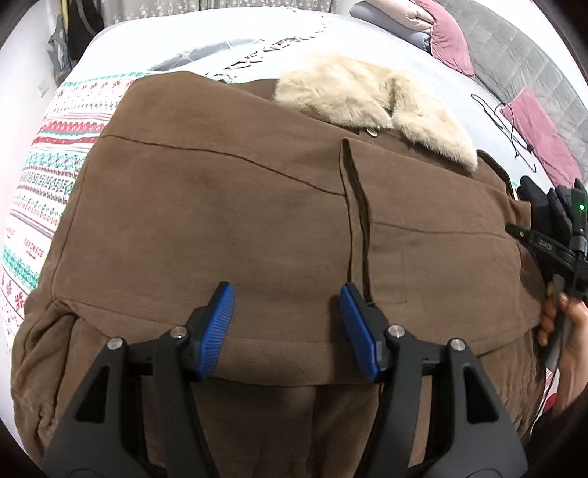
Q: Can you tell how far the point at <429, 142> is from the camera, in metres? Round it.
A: It's about 0.18 m away.
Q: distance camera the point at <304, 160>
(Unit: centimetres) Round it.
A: The depth is 14 cm.
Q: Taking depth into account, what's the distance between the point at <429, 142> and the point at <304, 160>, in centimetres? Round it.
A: Somewhere around 15 cm.
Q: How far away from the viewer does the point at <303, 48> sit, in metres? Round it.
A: Looks like 0.35 m.
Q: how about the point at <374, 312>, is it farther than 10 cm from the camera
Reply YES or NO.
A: NO.
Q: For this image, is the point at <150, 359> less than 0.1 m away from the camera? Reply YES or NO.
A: YES.
